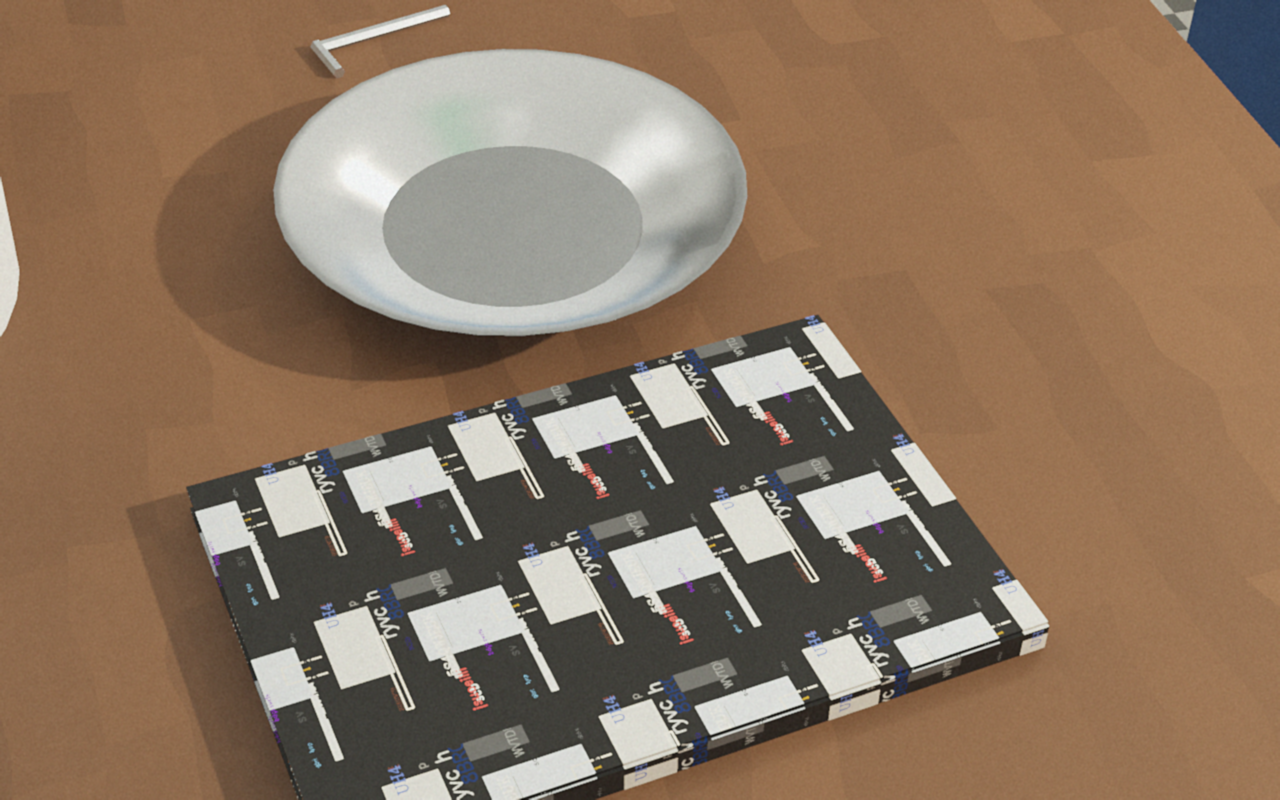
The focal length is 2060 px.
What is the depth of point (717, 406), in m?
0.623
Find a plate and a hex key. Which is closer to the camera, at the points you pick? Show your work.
Plate: pixel (510, 192), depth ~ 70.8 cm
Hex key: pixel (372, 34), depth ~ 78.1 cm
Depths: 70.8 < 78.1
Closer to the camera: plate
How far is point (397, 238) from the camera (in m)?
0.689
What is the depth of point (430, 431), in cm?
61.3
